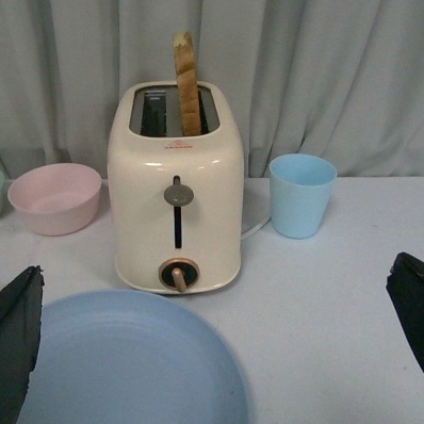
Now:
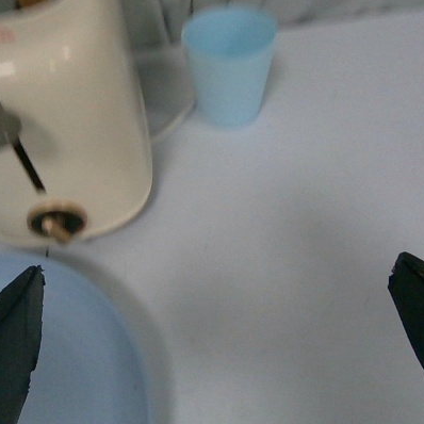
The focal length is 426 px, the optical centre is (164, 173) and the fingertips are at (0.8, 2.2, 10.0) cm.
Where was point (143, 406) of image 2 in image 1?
[240, 405]
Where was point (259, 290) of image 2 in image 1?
[321, 348]
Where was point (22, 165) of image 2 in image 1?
[175, 225]
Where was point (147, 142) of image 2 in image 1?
[240, 235]
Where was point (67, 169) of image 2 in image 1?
[199, 236]
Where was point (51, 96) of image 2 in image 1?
[207, 184]
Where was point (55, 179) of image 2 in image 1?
[190, 241]
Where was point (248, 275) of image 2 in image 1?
[312, 337]
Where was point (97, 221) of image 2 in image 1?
[204, 281]
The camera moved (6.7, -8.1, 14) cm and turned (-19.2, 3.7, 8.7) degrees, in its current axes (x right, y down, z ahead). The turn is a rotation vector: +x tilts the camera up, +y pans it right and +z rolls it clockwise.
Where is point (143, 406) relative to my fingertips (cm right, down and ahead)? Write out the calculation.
In image 1: (240, 405)
Lens distortion: small
Corrected for the turn = (240, 405) rotated by (19.2, -3.7, -8.7) degrees = (225, 232)
Disparity in y = 232 − 406 = -174 px
Pixels from centre = 232 − 173 = 59 px
Depth = (focal length × move down − pixels from centre × move ahead) / disparity = (426 × (-8.1) − 59 × 14) / (-174) = (-3450.6 − 826) / (-174) = -4276.6 / (-174) = 24.6 cm
Right of the camera = (x − centre x) × depth / focal length = (143 − 164) × 24.6 / 426 = -1.2 cm
Down from the camera = (y − centre y) × depth / focal length = (406 − 173) × 24.6 / 426 = 13.5 cm
From the fingertips = (right, down, depth) − fingertips = (-1.2, 13.5, 24.6) − (0.8, 2.2, 10.0) = (-2.0, 11.3, 14.6) cm
If I closed now, would that point be between the fingertips? no
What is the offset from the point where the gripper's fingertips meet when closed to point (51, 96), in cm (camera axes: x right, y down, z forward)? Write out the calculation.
In image 1: (207, 184)
Lens distortion: small
Corrected for the turn = (207, 184) rotated by (19.2, -3.7, -8.7) degrees = (171, 33)
Disparity in x = 171 − 51 = 120 px
Pixels from centre = 171 − 164 = 7 px
Depth = (focal length × move right − pixels from centre × move ahead) / disparity = (426 × 6.7 − 7 × 14) / 120 = (2854.2 − 98) / 120 = 2756.2 / 120 = 23.0 cm
Right of the camera = (x − centre x) × depth / focal length = (51 − 164) × 23.0 / 426 = -6.1 cm
Down from the camera = (y − centre y) × depth / focal length = (96 − 173) × 23.0 / 426 = -4.2 cm
From the fingertips = (right, down, depth) − fingertips = (-6.1, -4.2, 23.0) − (0.8, 2.2, 10.0) = (-6.9, -6.4, 13.0) cm
If I closed now, would that point be between the fingertips? no
